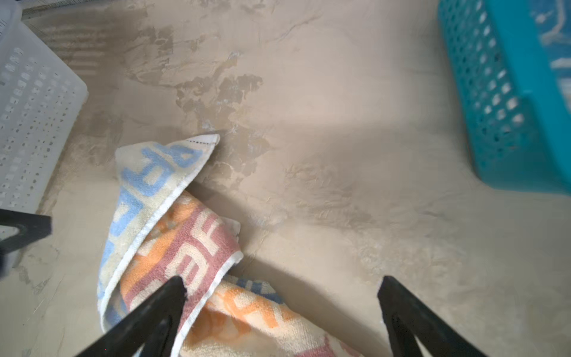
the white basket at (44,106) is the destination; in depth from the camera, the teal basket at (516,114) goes farther
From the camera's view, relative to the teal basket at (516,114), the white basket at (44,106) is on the left.
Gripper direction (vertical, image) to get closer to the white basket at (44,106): up.
